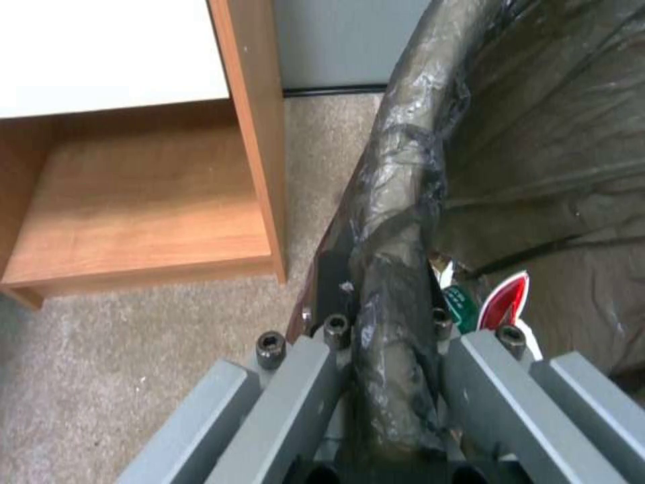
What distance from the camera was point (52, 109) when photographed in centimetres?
26.2

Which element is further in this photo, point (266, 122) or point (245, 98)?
point (266, 122)

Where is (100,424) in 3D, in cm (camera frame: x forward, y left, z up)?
(43.3, 29.6, -17.9)

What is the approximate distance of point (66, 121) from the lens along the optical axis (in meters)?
0.554

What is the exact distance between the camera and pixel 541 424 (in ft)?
0.225

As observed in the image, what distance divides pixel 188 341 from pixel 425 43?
456mm

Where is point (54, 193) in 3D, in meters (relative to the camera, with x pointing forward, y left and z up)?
(0.497, 0.411, 0.061)

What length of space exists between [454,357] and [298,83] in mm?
626

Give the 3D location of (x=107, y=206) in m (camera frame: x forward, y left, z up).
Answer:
(0.488, 0.322, 0.044)

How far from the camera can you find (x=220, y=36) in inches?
9.48

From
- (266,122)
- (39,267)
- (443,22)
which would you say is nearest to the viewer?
(443,22)

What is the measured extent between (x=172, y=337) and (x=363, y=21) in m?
0.502

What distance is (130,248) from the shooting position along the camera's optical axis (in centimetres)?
46.0

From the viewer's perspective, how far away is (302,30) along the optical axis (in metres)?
0.583

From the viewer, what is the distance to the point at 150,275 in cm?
49.3

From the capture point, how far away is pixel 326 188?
580 millimetres

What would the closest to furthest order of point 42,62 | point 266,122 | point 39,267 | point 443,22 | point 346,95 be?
point 443,22 → point 42,62 → point 266,122 → point 39,267 → point 346,95

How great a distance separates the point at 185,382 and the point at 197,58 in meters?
0.336

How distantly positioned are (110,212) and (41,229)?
0.318 ft

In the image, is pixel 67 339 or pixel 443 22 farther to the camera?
pixel 67 339

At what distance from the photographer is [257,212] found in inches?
18.92

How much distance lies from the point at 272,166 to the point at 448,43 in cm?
32.6

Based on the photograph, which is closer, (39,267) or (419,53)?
(419,53)
